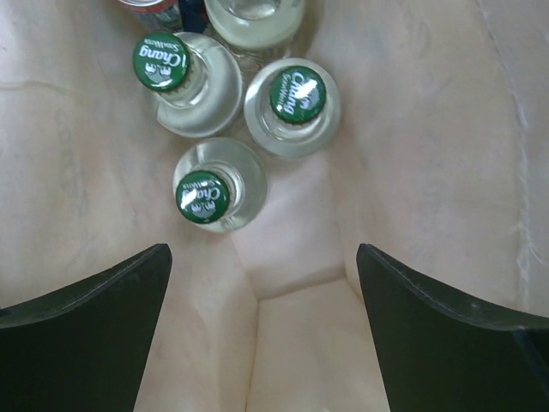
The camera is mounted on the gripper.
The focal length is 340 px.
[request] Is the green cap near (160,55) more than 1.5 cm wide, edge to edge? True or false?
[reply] True.
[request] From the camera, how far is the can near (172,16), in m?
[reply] 0.200 m.
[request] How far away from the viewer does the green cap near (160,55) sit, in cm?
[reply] 15.3 cm.
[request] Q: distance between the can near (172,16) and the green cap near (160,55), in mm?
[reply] 66 mm.
